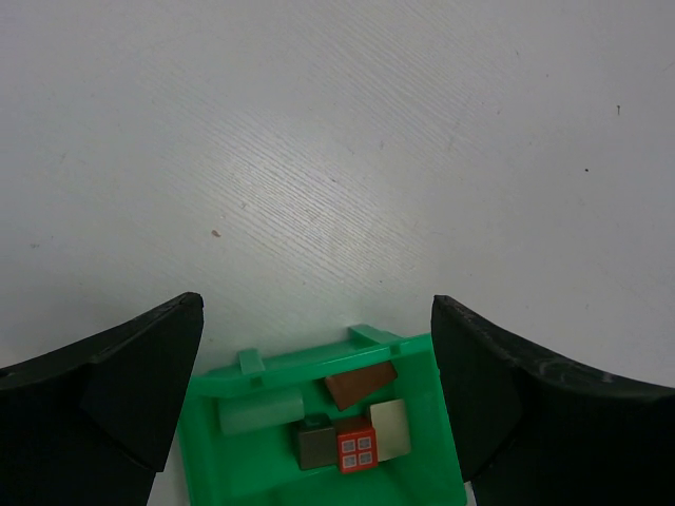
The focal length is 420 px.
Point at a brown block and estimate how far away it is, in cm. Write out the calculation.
Pixel: (350, 387)
Opposite edges: (332, 394), (392, 364)
Size in the image = √((392 − 332)² + (394 − 364)²) = 67 px
Actual size ≈ 5.1 cm
Distance from the camera = focal length × actual size / size in the image = 420 × 5.1 / 67 = 32.0 cm
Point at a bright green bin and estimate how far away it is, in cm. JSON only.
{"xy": [245, 468], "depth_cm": 31.5}
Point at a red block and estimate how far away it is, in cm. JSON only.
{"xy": [357, 443], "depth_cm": 30.6}
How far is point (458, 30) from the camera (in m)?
0.363
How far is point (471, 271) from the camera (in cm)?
36.7
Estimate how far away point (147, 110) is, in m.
0.299
